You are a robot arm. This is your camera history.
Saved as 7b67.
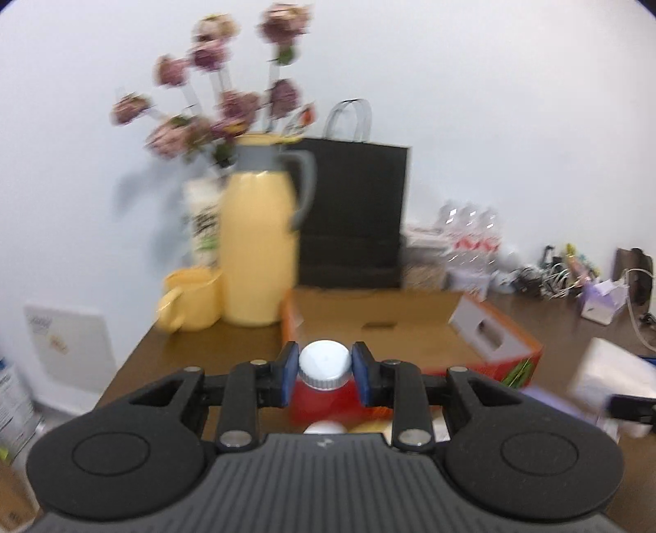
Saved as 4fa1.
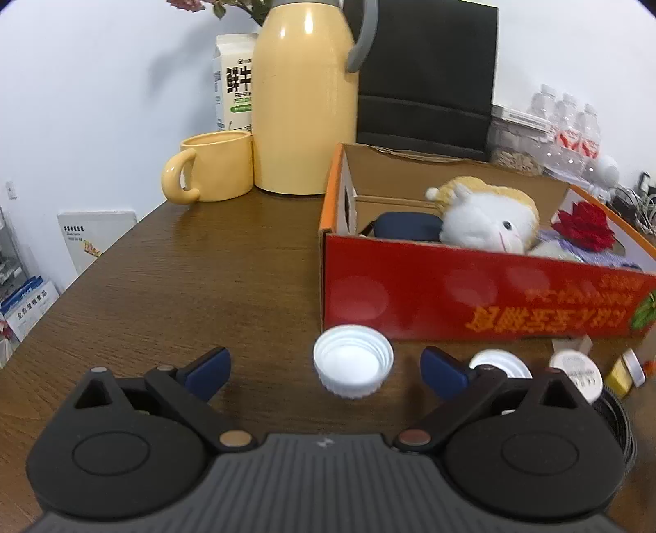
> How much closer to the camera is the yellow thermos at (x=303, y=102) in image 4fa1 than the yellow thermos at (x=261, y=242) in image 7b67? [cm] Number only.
15.5
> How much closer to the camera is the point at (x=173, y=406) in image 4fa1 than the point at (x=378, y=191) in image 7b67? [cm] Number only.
53.4
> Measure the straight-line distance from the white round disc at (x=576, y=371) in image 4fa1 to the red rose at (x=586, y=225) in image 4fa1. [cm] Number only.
14.1
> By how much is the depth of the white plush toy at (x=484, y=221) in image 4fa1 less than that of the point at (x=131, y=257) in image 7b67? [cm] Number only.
52.4
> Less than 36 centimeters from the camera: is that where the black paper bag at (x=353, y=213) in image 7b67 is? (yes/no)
No
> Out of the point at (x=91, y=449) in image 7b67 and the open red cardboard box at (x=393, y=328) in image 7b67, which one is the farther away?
open red cardboard box at (x=393, y=328) in image 7b67
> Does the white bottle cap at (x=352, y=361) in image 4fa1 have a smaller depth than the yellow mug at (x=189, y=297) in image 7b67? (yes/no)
Yes
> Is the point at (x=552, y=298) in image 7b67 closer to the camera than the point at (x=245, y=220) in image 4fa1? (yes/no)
No
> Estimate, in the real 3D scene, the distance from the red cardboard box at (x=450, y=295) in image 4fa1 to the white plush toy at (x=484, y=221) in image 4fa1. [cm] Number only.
6.3
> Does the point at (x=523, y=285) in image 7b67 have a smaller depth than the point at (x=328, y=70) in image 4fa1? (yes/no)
No
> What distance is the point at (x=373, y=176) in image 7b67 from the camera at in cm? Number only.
59.5
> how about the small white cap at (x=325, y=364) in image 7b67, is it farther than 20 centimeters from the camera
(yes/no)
No
